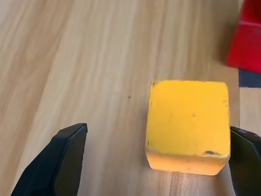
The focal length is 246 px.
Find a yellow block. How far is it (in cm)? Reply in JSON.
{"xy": [189, 124], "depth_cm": 11.6}
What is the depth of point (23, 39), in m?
0.211
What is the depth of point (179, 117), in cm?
11.8
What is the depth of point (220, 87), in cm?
12.1
